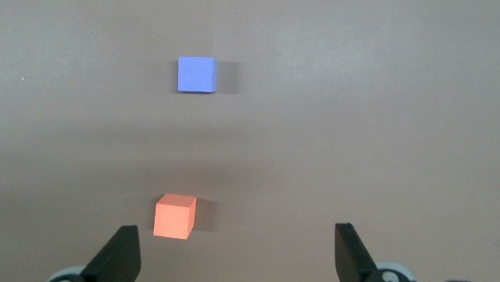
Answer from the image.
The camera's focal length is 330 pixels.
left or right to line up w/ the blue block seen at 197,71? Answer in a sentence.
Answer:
In this image, the blue block seen at 197,71 sits on the gripper's left.
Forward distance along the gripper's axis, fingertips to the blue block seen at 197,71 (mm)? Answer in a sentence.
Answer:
Ignoring sideways offset, the blue block seen at 197,71 is ahead of the fingertips along the approach axis by 423 mm.
